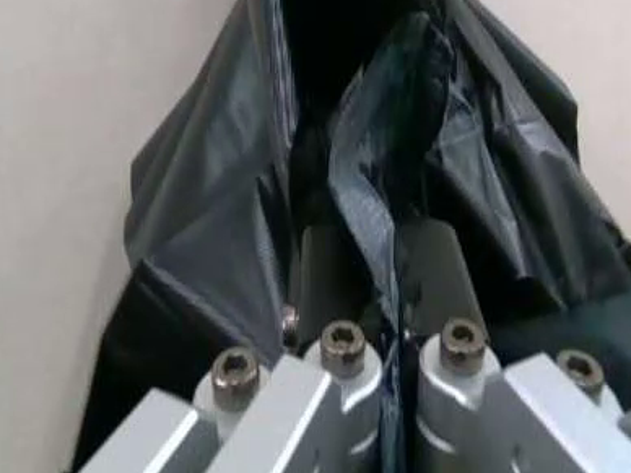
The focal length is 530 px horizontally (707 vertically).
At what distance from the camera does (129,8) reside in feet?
0.959

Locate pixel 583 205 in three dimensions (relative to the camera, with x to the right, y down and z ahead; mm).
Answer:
(117, -10, 225)

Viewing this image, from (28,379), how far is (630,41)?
0.499 meters

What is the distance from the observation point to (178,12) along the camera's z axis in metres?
0.303

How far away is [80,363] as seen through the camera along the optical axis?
312mm

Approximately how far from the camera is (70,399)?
0.313 metres

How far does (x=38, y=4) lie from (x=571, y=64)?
15.35 inches

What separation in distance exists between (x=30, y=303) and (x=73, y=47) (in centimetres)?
10.9

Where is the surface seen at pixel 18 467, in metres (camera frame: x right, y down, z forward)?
(-0.170, 0.100, 0.308)

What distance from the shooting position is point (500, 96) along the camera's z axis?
228mm

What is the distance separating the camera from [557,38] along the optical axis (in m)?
0.415

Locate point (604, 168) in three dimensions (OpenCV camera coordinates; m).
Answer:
(0.257, -0.045, 0.458)

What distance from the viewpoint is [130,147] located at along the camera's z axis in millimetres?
304

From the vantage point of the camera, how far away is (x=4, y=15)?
270mm

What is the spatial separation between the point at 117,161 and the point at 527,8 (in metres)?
0.312

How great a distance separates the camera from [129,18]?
29.3cm

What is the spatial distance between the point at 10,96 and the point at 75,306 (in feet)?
0.306
